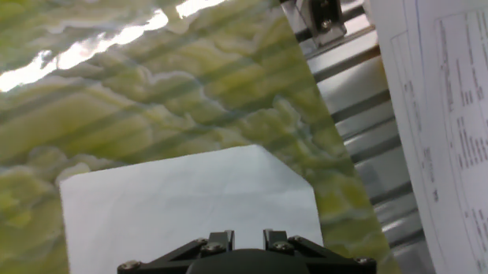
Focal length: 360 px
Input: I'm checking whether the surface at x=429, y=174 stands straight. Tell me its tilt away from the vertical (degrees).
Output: 61 degrees.
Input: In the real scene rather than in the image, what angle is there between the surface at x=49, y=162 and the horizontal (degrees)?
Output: 0 degrees.
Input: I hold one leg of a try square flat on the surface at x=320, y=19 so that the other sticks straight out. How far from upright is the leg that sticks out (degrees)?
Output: 48 degrees.
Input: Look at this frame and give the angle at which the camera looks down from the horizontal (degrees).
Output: 84 degrees.
